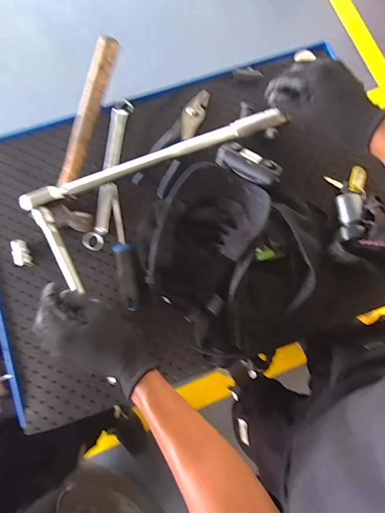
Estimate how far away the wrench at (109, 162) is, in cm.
54.8
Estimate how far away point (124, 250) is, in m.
0.509
